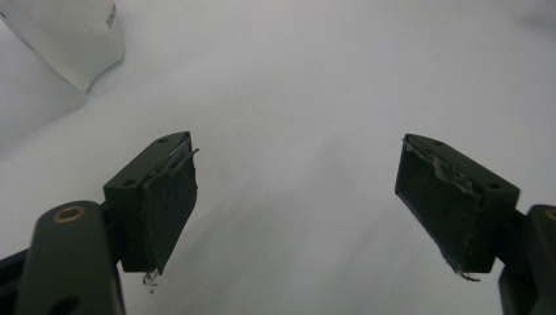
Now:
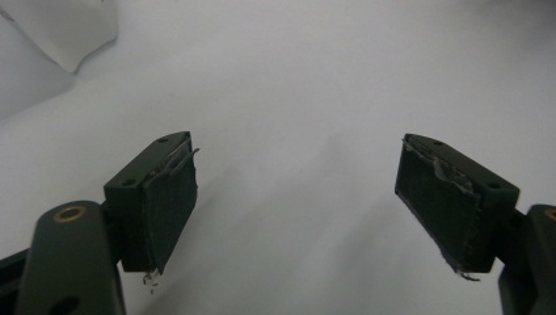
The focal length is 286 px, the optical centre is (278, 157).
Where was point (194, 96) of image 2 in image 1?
[194, 107]
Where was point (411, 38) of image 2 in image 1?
[405, 39]
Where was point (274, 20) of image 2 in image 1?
[270, 31]
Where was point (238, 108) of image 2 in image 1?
[235, 116]
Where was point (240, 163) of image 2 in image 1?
[237, 167]
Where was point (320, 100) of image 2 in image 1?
[314, 104]
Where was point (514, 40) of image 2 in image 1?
[515, 33]
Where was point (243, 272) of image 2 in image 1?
[239, 268]
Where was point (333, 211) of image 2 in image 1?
[327, 210]
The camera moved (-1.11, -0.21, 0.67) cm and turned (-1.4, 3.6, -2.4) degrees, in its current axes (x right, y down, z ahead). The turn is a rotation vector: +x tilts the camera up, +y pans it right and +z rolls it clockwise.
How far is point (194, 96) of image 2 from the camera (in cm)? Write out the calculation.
In image 1: (194, 107)
Lens distortion: small
Corrected for the turn = (194, 107) rotated by (1.4, -3.6, 2.4) degrees = (176, 95)
Shift in x = 176 - 194 = -18 px
Pixels from centre = 176 - 278 = -102 px
Depth = (focal length · move right - pixels from centre · move ahead) / shift = (286 · (-1.11) - (-102) · 0.67) / (-18) = (-317.46 - (-68.34)) / (-18) = -249.12 / (-18) = 13.8 cm
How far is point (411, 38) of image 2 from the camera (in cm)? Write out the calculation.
In image 1: (405, 39)
Lens distortion: small
Corrected for the turn = (405, 39) rotated by (1.4, -3.6, 2.4) degrees = (390, 39)
Shift in x = 390 - 411 = -21 px
Pixels from centre = 390 - 278 = 112 px
Depth = (focal length · move right - pixels from centre · move ahead) / shift = (286 · (-1.11) - 112 · 0.67) / (-21) = (-317.46 - 75.04) / (-21) = -392.5 / (-21) = 18.7 cm
